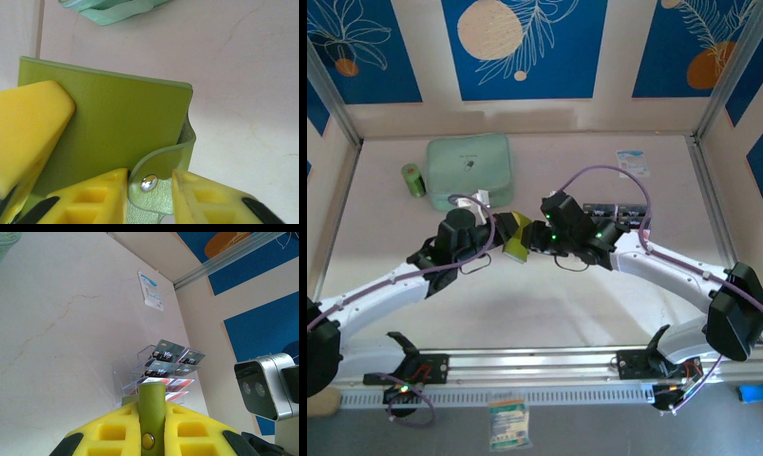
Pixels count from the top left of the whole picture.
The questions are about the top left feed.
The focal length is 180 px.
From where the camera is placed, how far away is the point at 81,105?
7.5cm

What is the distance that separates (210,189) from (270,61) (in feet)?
0.63

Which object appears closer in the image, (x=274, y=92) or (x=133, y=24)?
(x=274, y=92)

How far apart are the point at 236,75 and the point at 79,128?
20.5 cm

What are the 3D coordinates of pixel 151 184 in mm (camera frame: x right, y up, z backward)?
(2, -34, -87)

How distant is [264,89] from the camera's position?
20.4 centimetres

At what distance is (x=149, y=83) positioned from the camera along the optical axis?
7.3 cm

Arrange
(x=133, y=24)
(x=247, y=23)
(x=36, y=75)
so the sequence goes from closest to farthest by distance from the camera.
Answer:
(x=36, y=75), (x=247, y=23), (x=133, y=24)

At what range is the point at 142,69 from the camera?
1.019ft

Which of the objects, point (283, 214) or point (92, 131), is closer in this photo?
point (92, 131)

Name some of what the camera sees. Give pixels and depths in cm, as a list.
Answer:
- small olive-green folding card holder (121, 121): 7.8 cm

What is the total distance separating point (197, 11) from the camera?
25.6 cm

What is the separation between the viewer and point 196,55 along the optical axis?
0.835 feet

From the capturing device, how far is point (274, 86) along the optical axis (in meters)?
0.20

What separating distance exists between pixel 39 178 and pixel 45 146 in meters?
0.03

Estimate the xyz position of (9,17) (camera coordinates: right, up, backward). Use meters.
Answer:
(-0.402, 0.271, -0.525)

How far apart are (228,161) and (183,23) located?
0.20m

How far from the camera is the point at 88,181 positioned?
0.248 ft
